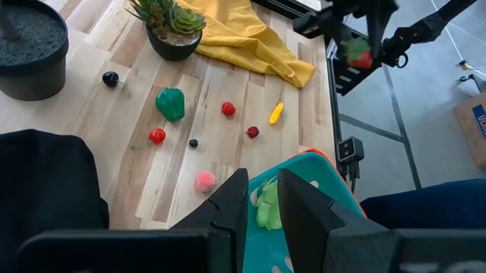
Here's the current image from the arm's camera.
**Question:** Which side of the frame should the arm head for if it wants to touch the green toy pepper at [169, 101]: left or right?
**Answer:** left

**Question:** Looking at a transparency of this image from its reverse side, is the green toy pepper at [169, 101] to the left or right?
**Answer:** right

